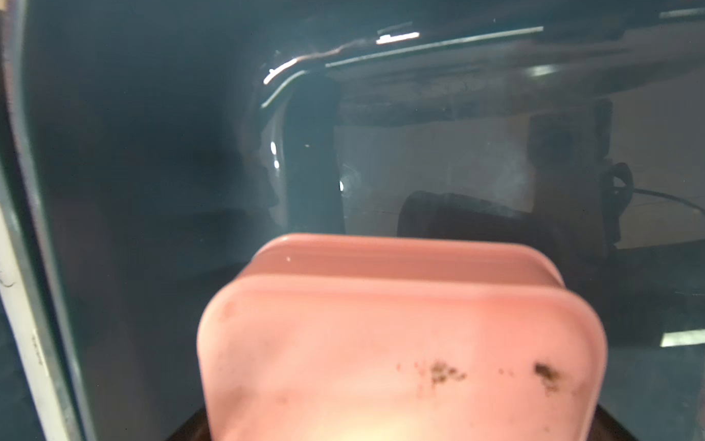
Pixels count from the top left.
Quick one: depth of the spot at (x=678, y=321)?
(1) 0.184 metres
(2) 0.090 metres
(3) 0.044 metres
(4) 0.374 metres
2
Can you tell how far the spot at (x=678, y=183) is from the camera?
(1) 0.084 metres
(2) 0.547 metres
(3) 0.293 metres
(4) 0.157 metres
1
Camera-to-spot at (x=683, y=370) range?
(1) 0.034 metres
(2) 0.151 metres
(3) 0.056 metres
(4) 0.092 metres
4
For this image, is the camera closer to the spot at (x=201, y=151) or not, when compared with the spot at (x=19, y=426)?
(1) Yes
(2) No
1
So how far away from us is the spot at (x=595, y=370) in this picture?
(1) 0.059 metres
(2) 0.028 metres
1
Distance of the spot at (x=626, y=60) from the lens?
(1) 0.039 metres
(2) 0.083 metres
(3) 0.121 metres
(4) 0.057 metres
2
